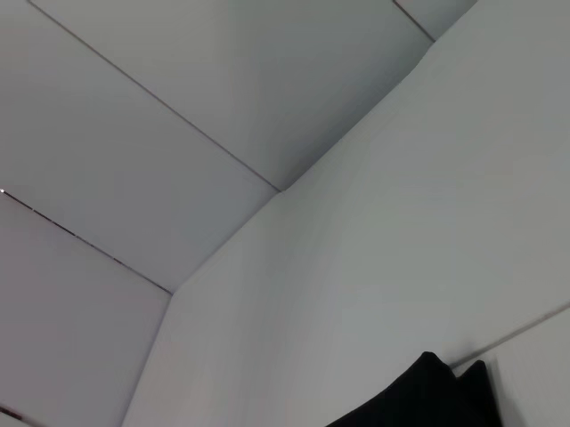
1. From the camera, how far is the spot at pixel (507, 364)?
380 mm
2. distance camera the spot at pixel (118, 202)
1050 mm
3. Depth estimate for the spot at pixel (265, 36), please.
837 mm
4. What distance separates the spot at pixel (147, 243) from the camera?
1116 mm
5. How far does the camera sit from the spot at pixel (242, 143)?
957 mm
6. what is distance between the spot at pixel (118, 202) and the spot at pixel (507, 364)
837 mm
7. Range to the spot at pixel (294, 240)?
830 mm
